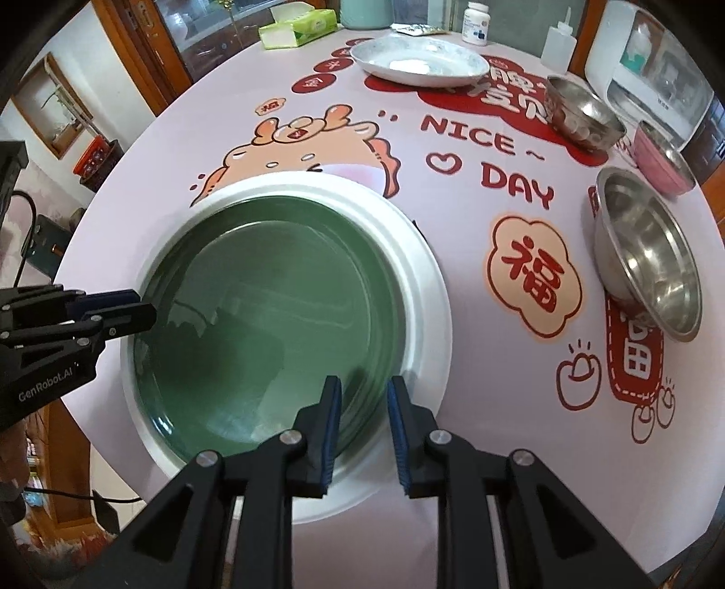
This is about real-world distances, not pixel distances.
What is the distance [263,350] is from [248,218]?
0.094m

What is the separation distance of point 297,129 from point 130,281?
0.704 ft

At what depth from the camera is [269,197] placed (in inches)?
6.70

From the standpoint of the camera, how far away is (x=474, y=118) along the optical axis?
0.716 ft

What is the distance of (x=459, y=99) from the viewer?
0.756ft

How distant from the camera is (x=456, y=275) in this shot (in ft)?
0.545

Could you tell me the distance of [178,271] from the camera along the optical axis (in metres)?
0.168

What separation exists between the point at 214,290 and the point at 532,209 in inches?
9.54

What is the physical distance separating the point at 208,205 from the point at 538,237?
9.82 inches

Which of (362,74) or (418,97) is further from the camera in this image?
(362,74)

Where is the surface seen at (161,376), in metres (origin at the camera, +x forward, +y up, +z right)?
(0.145, -0.043, -0.135)

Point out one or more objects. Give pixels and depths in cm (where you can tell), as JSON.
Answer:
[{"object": "large steel bowl", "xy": [648, 253]}, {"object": "white appliance", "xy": [656, 91]}, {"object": "small steel bowl", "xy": [579, 113]}, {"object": "dark green plate", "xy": [271, 326], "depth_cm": 15.3}, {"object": "tissue box", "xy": [298, 30]}, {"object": "white patterned dish", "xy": [417, 61]}]

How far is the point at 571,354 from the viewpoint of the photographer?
0.476ft

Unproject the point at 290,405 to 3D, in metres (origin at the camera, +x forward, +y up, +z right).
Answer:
(0.136, -0.049, -0.039)

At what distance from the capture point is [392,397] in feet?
0.348

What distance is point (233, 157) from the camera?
21.8cm

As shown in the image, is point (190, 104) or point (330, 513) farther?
point (190, 104)

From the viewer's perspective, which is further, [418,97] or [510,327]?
[418,97]
